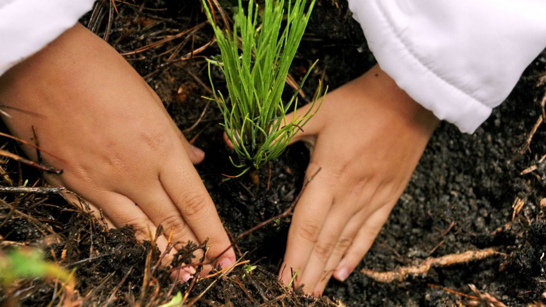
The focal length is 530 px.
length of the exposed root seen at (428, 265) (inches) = 4
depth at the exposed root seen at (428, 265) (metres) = 0.33
